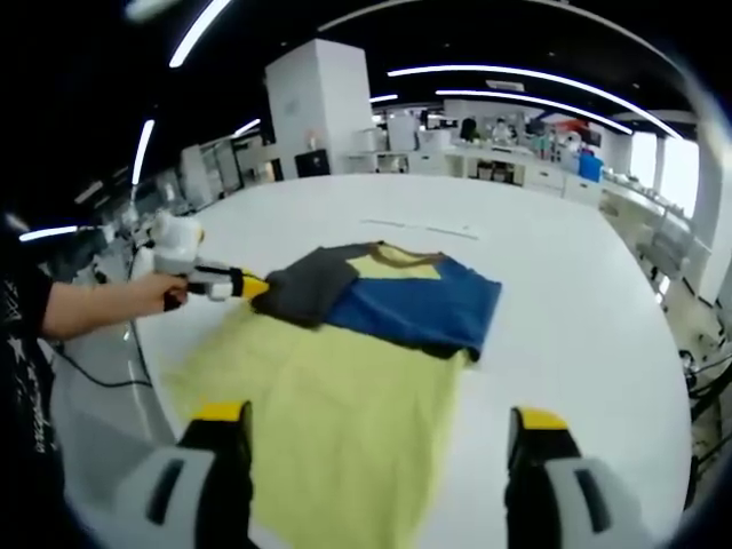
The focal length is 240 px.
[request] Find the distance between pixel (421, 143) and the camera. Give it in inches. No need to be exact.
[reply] ~81 in
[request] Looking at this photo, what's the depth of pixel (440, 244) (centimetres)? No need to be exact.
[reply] ~44 cm
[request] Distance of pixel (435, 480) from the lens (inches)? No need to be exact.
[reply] ~6 in
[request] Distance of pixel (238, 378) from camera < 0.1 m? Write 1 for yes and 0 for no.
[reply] 0
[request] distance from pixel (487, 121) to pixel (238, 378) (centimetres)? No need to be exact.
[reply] ~640 cm
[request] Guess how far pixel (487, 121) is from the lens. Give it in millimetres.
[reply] ~4154 mm
